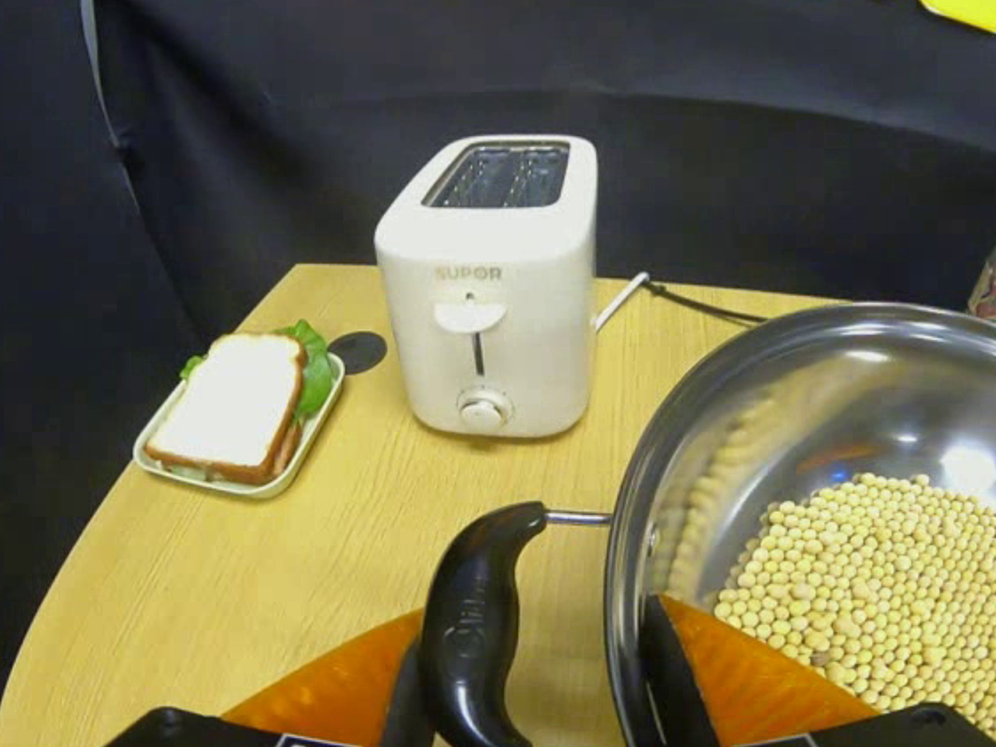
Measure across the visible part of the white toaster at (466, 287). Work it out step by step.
Actual span ≈ 11.1 cm
Edge pixels: (384, 287), (593, 287)
Span in pixels = 593 - 384 = 209 px
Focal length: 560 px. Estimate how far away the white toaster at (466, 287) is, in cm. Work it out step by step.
Depth = focal length * actual span / span in pixels = 560 * 11.1 / 209 = 29.7 cm
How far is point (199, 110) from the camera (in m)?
0.459
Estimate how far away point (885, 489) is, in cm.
23.7
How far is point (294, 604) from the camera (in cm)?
25.6
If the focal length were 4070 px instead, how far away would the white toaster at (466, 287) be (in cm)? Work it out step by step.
Depth = focal length * actual span / span in pixels = 4070 * 11.1 / 209 = 216.2 cm
